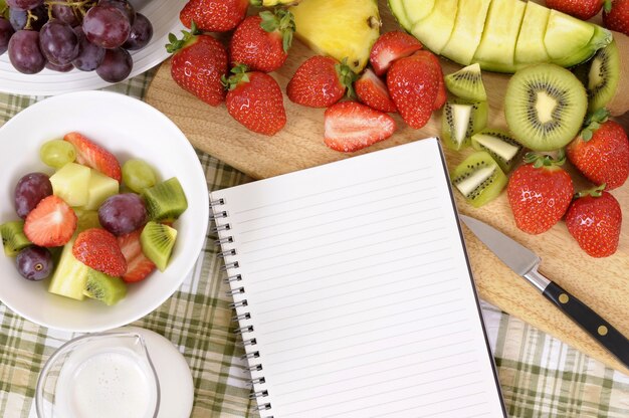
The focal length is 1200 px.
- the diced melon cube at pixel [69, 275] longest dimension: 1.4 inches
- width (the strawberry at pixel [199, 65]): 1.4 inches
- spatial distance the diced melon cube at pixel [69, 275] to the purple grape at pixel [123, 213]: 1.9 inches
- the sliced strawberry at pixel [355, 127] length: 1.7 inches
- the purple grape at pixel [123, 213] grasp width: 0.9 inches
